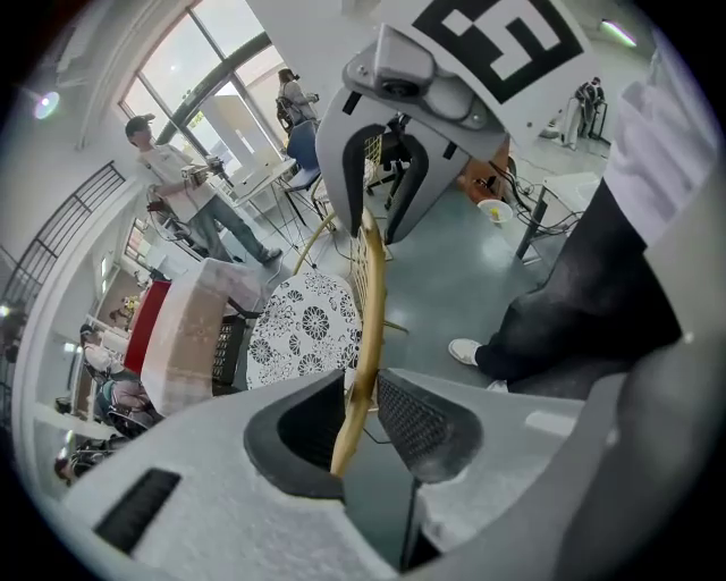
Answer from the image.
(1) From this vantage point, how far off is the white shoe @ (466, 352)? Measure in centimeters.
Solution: I'd say 61.5 cm.
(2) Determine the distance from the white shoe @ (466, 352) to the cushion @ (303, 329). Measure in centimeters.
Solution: Straight line: 62.9 cm.
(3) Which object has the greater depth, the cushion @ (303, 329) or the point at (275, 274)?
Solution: The point at (275, 274) sits farther back.
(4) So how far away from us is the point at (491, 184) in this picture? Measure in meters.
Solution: 1.219 m or so.
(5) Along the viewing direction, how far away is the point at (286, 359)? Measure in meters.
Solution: Roughly 0.440 m.
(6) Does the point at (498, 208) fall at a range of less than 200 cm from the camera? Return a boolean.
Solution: true
